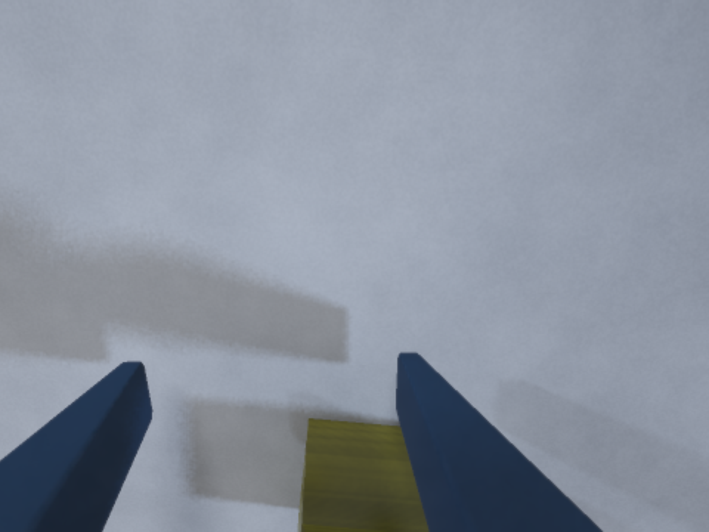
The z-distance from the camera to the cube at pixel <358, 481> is 4.7 inches.
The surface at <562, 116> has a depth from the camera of 4.4 inches.
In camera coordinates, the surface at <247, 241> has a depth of 4.7 inches.
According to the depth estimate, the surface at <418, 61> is 4.1 inches from the camera.
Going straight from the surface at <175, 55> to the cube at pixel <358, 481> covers 4.4 inches.
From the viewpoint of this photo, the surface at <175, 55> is 4.0 inches away.
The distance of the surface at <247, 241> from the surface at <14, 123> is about 2.4 inches.
